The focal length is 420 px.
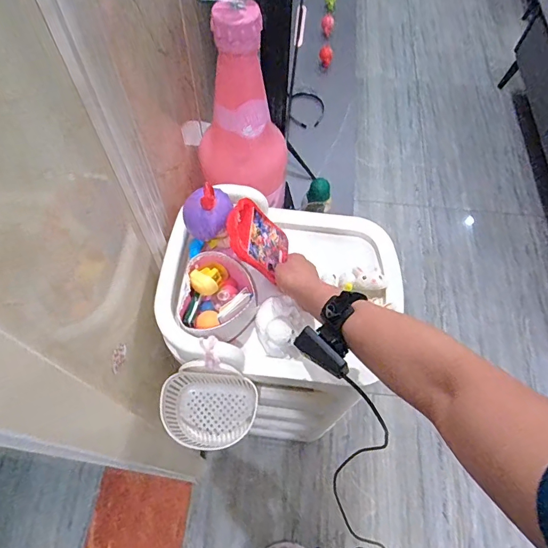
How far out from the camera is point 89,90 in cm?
38.4

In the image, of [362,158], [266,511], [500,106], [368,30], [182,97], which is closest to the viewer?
[182,97]

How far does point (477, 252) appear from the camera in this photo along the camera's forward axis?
1707 mm

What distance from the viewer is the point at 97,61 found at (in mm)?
388

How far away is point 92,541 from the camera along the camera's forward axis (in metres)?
1.182

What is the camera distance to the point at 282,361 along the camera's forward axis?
0.626 meters

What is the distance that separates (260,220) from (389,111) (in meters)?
1.726

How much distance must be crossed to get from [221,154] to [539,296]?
1395 mm

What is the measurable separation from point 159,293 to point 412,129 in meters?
1.792

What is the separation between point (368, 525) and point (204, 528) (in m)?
0.474

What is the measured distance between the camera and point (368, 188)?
1.893 metres

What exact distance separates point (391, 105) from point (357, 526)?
72.86 inches

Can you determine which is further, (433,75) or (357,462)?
(433,75)

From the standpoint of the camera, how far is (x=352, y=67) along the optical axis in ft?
5.369

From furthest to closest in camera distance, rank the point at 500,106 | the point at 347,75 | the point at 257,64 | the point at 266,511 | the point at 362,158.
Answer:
the point at 500,106 > the point at 362,158 > the point at 347,75 > the point at 266,511 > the point at 257,64

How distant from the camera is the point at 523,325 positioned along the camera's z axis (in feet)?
4.994

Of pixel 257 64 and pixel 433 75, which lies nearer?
pixel 257 64

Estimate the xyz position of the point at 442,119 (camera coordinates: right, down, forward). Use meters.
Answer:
(0.827, -0.759, 2.049)

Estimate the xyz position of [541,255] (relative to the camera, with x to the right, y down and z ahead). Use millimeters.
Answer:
(1083, -74, 1691)

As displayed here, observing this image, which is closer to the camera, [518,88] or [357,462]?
[357,462]

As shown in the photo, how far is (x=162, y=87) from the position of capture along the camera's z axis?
62.3 centimetres

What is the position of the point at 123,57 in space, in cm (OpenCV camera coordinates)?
(-16.7, -24.0, 46.4)

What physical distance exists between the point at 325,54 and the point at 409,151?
0.668m
